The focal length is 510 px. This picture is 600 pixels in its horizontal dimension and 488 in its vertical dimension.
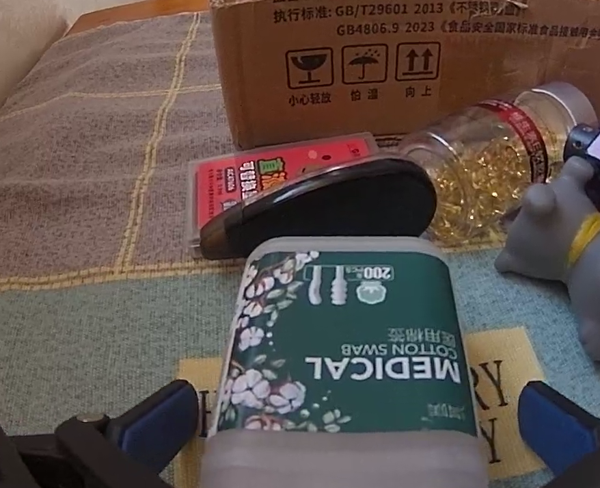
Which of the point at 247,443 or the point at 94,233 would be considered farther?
the point at 94,233

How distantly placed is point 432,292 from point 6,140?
266 millimetres

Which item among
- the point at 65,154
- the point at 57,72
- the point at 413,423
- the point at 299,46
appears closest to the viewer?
the point at 413,423

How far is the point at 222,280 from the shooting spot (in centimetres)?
19.1

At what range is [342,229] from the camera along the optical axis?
0.182 metres

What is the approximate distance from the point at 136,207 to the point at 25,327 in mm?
76

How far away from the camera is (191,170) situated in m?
0.234

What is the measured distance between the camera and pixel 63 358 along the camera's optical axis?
170mm

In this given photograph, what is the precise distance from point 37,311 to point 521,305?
0.187 metres

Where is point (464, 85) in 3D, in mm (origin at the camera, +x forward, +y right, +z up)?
(222, 75, 75)

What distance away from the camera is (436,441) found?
3.83 inches

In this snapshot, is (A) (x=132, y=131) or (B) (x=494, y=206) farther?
(A) (x=132, y=131)

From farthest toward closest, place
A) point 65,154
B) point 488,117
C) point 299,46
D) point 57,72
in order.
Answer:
point 57,72, point 65,154, point 299,46, point 488,117

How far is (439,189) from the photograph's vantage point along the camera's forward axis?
7.12 inches

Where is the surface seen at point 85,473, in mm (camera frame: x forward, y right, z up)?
(76, -38, -38)

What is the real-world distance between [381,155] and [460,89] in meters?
0.077

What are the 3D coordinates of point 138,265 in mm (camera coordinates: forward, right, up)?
(200, -66, -8)

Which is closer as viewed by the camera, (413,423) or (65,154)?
(413,423)

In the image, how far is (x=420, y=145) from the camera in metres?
0.179

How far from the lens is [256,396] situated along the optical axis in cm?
10.9

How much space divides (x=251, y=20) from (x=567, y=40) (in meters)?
0.146

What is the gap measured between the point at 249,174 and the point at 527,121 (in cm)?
11.7

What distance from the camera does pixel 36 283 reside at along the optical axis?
19.6cm
